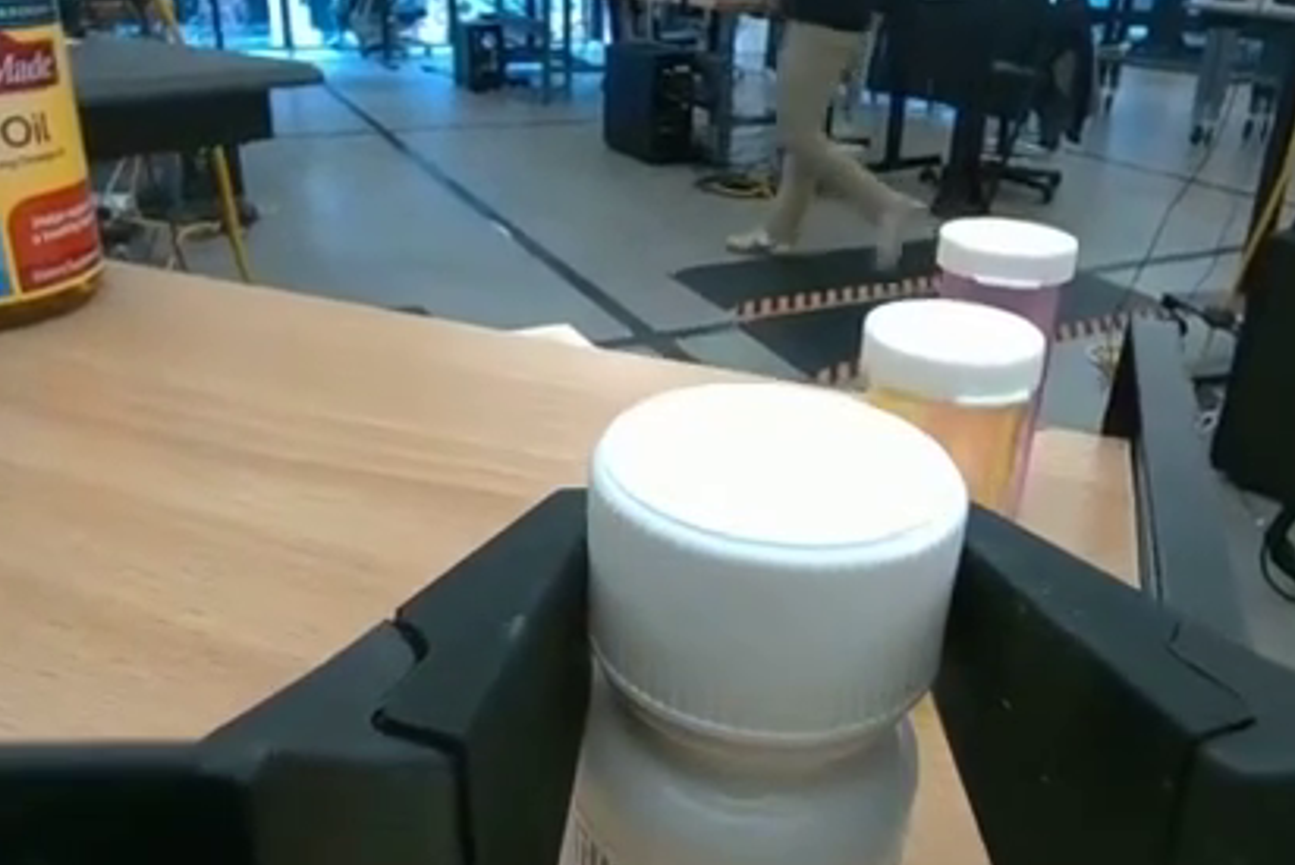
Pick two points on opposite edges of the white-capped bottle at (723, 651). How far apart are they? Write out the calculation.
Physical size ~ 2.9 cm
Endpoints: (593, 639), (935, 671)
Size in pixels = sqrt((935 - 593)**2 + (671 - 639)**2) = 343 px
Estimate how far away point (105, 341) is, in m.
0.296
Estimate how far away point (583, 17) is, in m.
6.303
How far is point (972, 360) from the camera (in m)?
0.150
